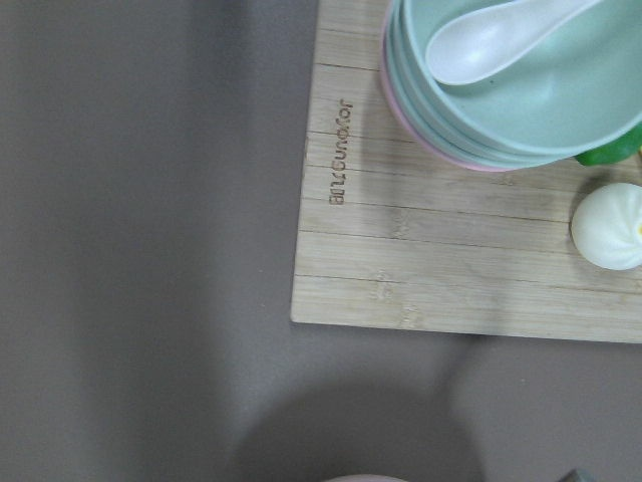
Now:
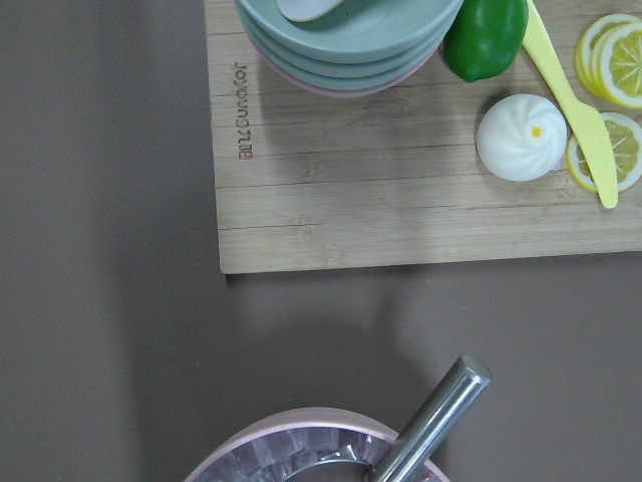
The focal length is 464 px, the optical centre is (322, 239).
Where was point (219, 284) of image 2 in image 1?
[282, 329]
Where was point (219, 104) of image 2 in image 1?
[316, 142]
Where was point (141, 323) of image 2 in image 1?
[192, 360]
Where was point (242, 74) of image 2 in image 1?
[346, 113]
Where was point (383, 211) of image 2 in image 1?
[468, 278]
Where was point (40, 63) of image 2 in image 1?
[114, 57]
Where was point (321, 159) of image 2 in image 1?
[414, 215]
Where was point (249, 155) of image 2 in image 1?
[340, 200]
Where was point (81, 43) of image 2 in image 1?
[166, 43]
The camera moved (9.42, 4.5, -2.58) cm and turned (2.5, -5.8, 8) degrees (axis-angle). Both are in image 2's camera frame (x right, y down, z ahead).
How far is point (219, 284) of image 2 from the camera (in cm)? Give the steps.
Same point in image 1: (282, 329)
Lens distortion: small
With the camera's turn undone = (282, 329) rotated by (-2.5, 5.8, -8) degrees = (343, 351)
Parallax in x = 343 − 219 = 124 px
Pixels from centre = 343 − 322 = 21 px
Depth = (focal length × move right − pixels from centre × move ahead) / parallax = (464 × 9.42 − 21 × (-2.58)) / 124 = (4370.88 − (-54.18)) / 124 = 4425.06 / 124 = 35.7 cm
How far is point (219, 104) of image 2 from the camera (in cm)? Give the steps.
Same point in image 1: (316, 142)
Lens distortion: small
With the camera's turn undone = (316, 142) rotated by (-2.5, 5.8, -8) degrees = (351, 161)
Parallax in x = 351 − 219 = 132 px
Pixels from centre = 351 − 322 = 29 px
Depth = (focal length × move right − pixels from centre × move ahead) / parallax = (464 × 9.42 − 29 × (-2.58)) / 132 = (4370.88 − (-74.82)) / 132 = 4445.7 / 132 = 33.7 cm
